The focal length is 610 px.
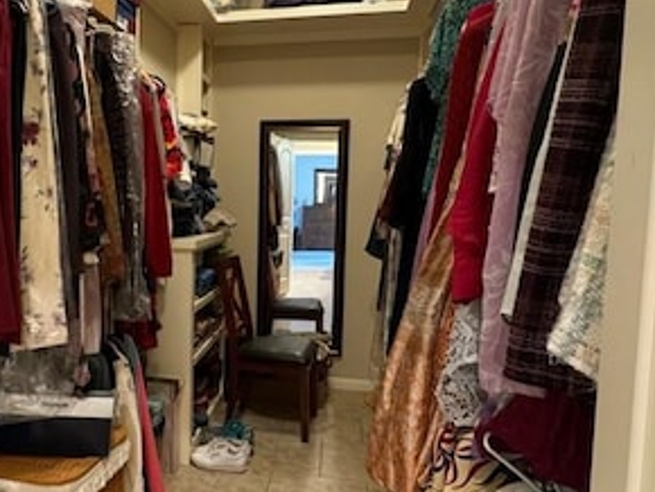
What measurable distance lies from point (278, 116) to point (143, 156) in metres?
2.03

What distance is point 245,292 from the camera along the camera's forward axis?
11.7ft

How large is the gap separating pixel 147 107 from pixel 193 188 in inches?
36.9

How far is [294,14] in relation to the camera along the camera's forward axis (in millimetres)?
3266

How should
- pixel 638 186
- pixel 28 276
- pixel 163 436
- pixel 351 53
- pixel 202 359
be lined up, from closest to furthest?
1. pixel 638 186
2. pixel 28 276
3. pixel 163 436
4. pixel 202 359
5. pixel 351 53

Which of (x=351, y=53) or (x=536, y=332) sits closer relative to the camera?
(x=536, y=332)

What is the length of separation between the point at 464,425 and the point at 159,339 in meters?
1.84

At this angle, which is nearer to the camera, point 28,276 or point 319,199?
point 28,276

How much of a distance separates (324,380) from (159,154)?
79.8 inches

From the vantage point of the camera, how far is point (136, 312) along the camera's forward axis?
1.90 meters

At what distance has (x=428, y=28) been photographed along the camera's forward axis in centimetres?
351

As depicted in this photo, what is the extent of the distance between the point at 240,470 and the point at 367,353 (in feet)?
4.75

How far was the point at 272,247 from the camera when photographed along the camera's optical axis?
13.0 ft

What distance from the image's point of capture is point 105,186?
63.0 inches

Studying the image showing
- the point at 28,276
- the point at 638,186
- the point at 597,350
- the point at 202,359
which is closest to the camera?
the point at 638,186

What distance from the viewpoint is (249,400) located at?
3589 mm

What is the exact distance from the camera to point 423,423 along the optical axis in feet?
4.42

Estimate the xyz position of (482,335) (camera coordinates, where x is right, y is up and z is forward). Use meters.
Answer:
(0.22, -0.14, 1.00)

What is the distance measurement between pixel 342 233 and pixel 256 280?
2.07 feet

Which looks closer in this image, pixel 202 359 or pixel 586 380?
pixel 586 380

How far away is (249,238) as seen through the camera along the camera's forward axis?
12.9 feet

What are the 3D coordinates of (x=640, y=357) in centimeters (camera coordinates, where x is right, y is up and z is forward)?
(25, -9, 58)

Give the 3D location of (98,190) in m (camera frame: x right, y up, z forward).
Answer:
(-0.60, 0.14, 1.49)
